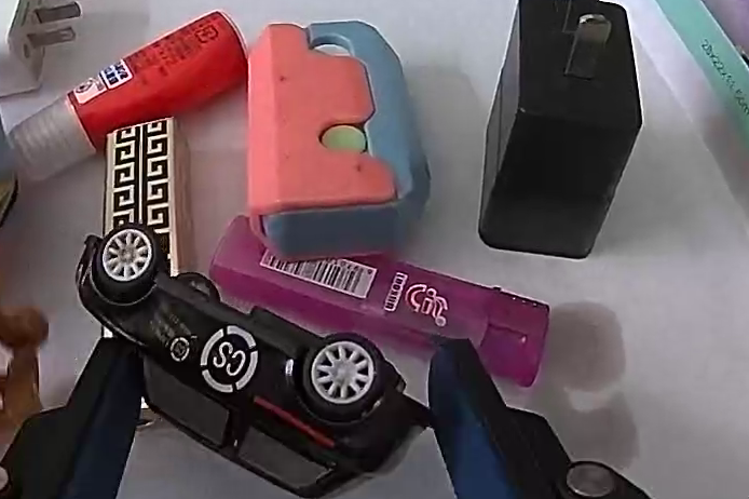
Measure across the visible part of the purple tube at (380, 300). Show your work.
Actual span ≈ 8.0 cm
Edges: (213, 254), (545, 347)
Span in the image = sqrt((545 - 213)^2 + (347 - 254)^2) = 345 px
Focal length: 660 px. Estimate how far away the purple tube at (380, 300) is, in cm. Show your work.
Depth = focal length * actual span / span in the image = 660 * 8.0 / 345 = 15.3 cm
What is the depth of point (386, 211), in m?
0.140
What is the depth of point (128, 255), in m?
0.114
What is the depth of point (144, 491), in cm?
13.8
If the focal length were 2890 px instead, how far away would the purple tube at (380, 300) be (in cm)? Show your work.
Depth = focal length * actual span / span in the image = 2890 * 8.0 / 345 = 67.0 cm
